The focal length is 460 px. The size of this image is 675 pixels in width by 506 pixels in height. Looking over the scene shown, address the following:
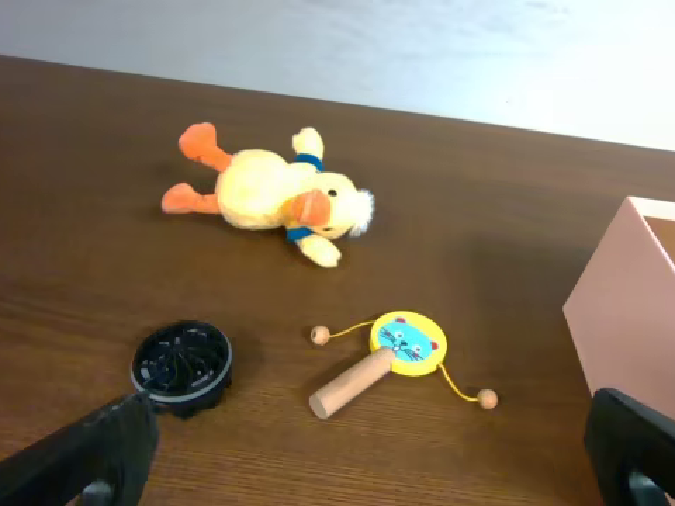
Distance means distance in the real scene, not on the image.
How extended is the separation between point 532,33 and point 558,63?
2.04 inches

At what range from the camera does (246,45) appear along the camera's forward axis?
22.58 inches

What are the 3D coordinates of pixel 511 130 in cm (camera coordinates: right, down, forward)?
(22.7, -16.1, 58.0)

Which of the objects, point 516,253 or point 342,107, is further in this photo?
point 342,107

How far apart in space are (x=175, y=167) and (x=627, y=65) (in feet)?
1.734

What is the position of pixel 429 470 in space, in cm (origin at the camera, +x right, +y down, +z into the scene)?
(4.8, 11.4, 23.4)

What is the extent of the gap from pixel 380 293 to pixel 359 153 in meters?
0.210

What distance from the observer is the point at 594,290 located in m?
0.288

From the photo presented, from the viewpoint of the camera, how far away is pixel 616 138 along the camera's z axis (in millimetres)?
576

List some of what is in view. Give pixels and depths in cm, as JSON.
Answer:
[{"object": "black round cap", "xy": [183, 364], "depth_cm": 24.9}, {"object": "yellow plush duck", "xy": [267, 193], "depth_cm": 34.1}, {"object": "wooden handle", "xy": [352, 384], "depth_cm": 25.5}]

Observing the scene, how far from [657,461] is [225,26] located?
0.612 metres

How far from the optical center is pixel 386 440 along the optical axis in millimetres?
246

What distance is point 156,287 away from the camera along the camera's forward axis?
0.323 metres

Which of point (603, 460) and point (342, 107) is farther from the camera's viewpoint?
point (342, 107)

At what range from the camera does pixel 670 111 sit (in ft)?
1.784

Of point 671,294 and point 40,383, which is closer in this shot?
point 671,294

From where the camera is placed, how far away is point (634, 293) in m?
0.242

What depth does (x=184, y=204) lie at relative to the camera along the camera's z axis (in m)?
0.348
